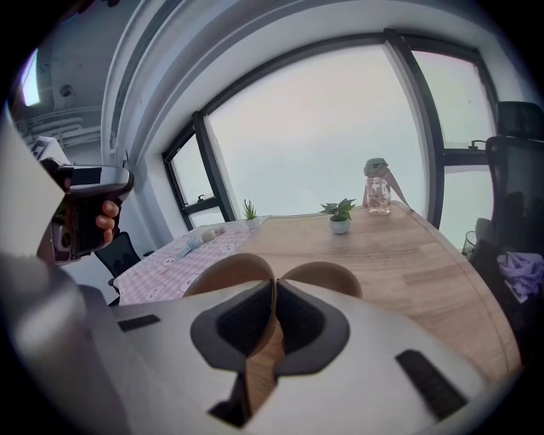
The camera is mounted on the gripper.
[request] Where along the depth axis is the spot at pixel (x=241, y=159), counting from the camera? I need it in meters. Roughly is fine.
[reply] about 1.03 m
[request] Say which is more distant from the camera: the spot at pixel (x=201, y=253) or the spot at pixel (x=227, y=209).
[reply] the spot at pixel (x=227, y=209)
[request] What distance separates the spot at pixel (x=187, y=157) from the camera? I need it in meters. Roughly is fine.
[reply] about 1.27 m
